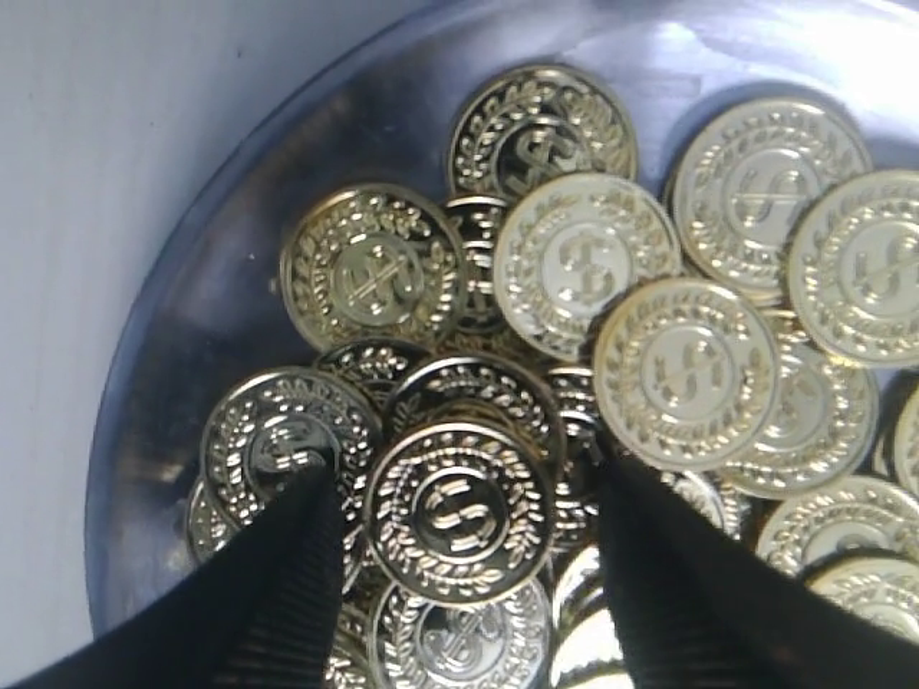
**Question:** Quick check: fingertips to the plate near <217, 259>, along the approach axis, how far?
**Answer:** 0.024 m

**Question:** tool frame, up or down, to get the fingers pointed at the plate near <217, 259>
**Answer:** Up

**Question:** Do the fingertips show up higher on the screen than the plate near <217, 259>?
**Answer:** No

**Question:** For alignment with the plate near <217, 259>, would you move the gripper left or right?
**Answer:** Left

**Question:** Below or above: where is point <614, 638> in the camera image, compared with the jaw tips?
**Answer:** Below

